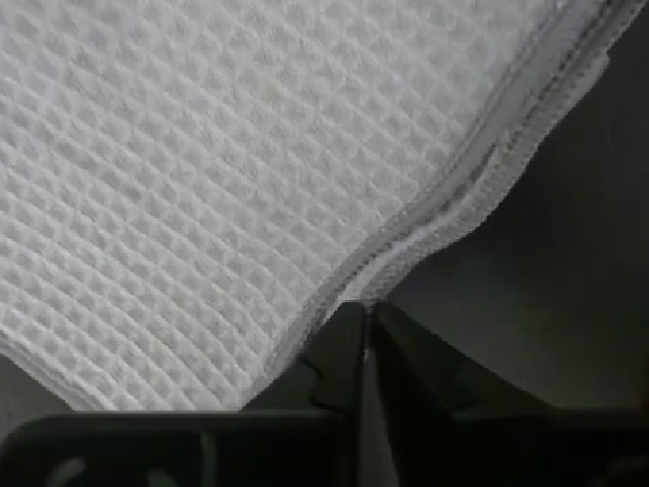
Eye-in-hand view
### Looking at this photo, what's the depth of the point at (x=276, y=183)? Reply in plain English.
Estimated at 13.1cm.

### Is the point at (x=503, y=66) out past 6cm from the camera? Write 1 for yes and 0 for no.
1

### How far back from the lens is the point at (x=369, y=265)? Reply in plain English.
It's about 12.5cm away.

